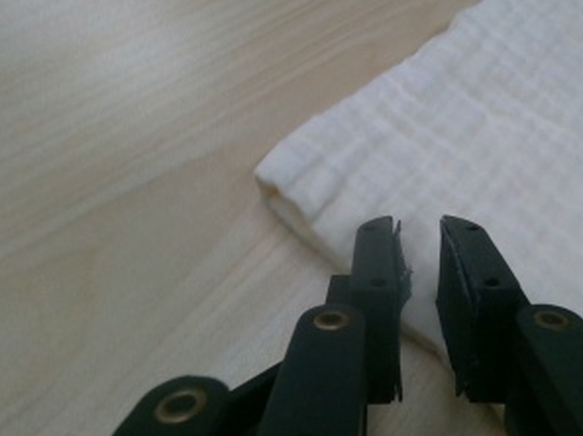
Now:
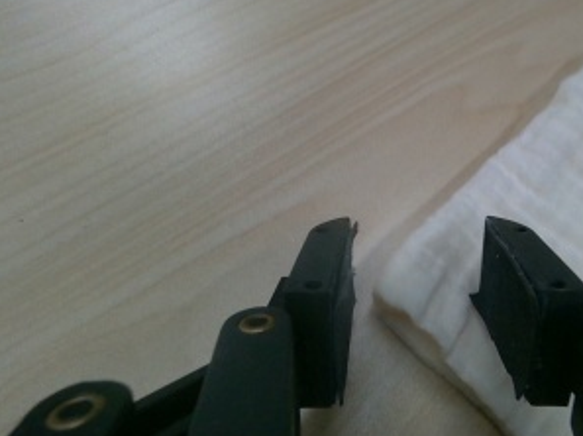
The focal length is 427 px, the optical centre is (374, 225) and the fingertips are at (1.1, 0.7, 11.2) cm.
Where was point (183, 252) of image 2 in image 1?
[89, 200]
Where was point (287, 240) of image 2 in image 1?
[194, 186]
